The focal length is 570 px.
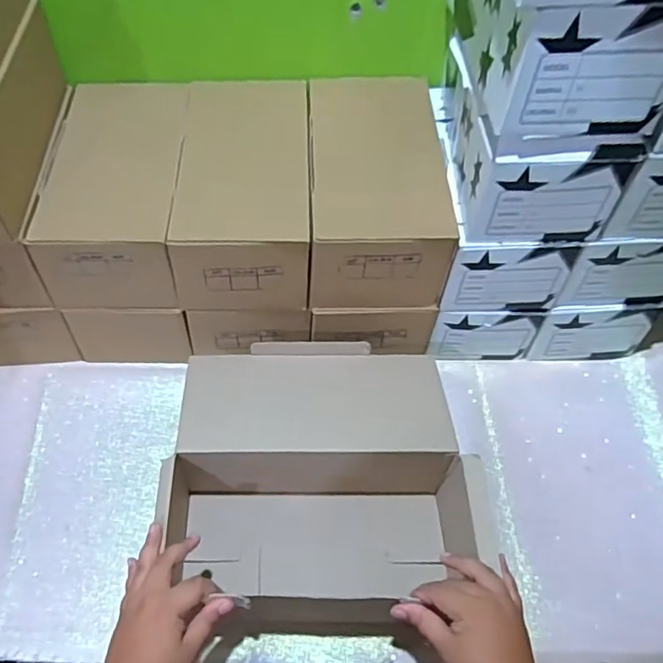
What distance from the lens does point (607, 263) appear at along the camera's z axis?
2.066 ft

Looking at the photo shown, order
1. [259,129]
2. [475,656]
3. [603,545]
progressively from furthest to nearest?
[259,129]
[603,545]
[475,656]

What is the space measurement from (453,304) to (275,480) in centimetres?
27.3

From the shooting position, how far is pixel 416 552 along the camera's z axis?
0.574 metres

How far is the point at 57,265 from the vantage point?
0.574 m

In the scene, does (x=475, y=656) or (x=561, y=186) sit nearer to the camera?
(x=475, y=656)

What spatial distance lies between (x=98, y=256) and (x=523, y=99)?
0.394 meters

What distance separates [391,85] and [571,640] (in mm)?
642

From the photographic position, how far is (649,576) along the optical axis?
58.1 centimetres

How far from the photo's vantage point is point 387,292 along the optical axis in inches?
24.95

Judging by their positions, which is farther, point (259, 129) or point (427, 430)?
point (259, 129)

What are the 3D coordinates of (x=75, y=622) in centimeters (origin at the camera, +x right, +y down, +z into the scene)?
(-25.5, 28.9, 50.5)

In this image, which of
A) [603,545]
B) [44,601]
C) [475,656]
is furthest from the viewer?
[603,545]

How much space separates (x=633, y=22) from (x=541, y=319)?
30.0 centimetres

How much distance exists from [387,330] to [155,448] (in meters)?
0.302

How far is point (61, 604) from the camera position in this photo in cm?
51.5

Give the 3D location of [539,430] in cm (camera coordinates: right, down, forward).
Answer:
(23.9, 12.2, 69.5)

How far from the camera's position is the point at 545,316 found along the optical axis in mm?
684

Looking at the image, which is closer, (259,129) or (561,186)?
(561,186)

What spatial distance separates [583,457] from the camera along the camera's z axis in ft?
2.196

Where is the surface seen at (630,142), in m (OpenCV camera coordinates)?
(0.235, -0.143, 0.529)

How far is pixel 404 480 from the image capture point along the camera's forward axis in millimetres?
617

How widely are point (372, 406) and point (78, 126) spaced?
0.460 metres
